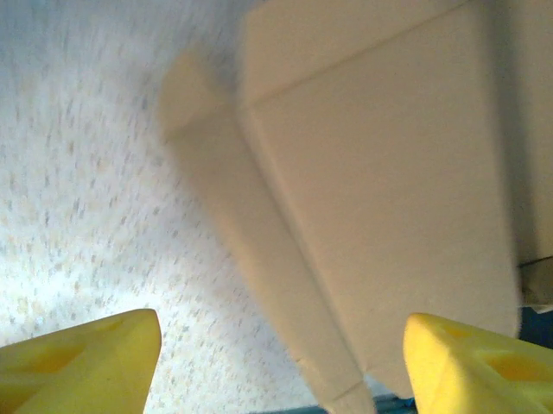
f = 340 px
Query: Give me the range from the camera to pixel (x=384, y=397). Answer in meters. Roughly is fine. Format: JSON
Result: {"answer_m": 0.55}
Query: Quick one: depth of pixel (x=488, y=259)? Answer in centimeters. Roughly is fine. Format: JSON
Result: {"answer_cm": 26}
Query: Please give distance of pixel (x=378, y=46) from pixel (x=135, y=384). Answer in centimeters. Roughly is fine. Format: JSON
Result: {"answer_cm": 19}
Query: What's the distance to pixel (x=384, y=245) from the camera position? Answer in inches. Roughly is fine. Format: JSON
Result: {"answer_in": 9}
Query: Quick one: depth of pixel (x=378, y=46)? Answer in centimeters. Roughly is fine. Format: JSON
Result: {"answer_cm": 19}
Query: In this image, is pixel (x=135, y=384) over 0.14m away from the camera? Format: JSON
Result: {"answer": false}
